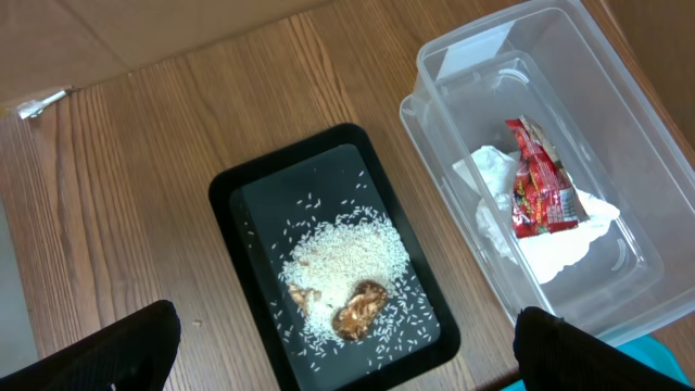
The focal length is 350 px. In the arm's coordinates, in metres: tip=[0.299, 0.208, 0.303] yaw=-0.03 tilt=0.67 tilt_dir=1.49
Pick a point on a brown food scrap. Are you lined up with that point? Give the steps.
Brown food scrap: pixel (353, 319)
Spot straight below the gripper: (335, 285)
Offset right in the picture ≈ 0.021 m
Offset up in the picture ≈ -0.035 m
Picture right, in the arm's axes = (cos(yaw), sin(yaw)) = (cos(-0.03), sin(-0.03)) = (1.000, -0.030)
Picture up, in the arm's axes = (-sin(yaw), cos(yaw)) = (0.030, 1.000)
Move = offset right × picture right + offset up × picture up = 0.021 × (1.000, -0.030) + (-0.035) × (0.030, 1.000) = (0.020, -0.036) m
Goal = tip + move = (0.299, 0.208) + (0.020, -0.036) = (0.319, 0.172) m
Distance to move = √(0.020² + (-0.036)²) = 0.041 m
Lined up (within 0.02 m)? 0.041 ≥ 0.02, so no
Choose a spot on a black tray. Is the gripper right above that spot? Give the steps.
Black tray: pixel (319, 167)
Spot straight below the gripper: (335, 285)
Offset right in the picture ≈ -0.020 m
Offset up in the picture ≈ 0.136 m
Picture right, in the arm's axes = (cos(yaw), sin(yaw)) = (cos(-0.03), sin(-0.03)) = (1.000, -0.030)
Picture up, in the arm's axes = (-sin(yaw), cos(yaw)) = (0.030, 1.000)
Move = offset right × picture right + offset up × picture up = -0.020 × (1.000, -0.030) + 0.136 × (0.030, 1.000) = (-0.016, 0.137) m
Goal = tip + move = (0.299, 0.208) + (-0.016, 0.137) = (0.283, 0.345) m
Distance to move = √((-0.016)² + 0.137²) = 0.138 m
Lined up (within 0.02 m)? 0.138 ≥ 0.02, so no
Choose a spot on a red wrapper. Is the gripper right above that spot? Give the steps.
Red wrapper: pixel (546, 206)
Spot straight below the gripper: (335, 285)
Offset right in the picture ≈ 0.215 m
Offset up in the picture ≈ 0.081 m
Picture right, in the arm's axes = (cos(yaw), sin(yaw)) = (cos(-0.03), sin(-0.03)) = (1.000, -0.030)
Picture up, in the arm's axes = (-sin(yaw), cos(yaw)) = (0.030, 1.000)
Move = offset right × picture right + offset up × picture up = 0.215 × (1.000, -0.030) + 0.081 × (0.030, 1.000) = (0.217, 0.075) m
Goal = tip + move = (0.299, 0.208) + (0.217, 0.075) = (0.516, 0.283) m
Distance to move = √(0.217² + 0.075²) = 0.230 m
Lined up (within 0.02 m)? 0.230 ≥ 0.02, so no
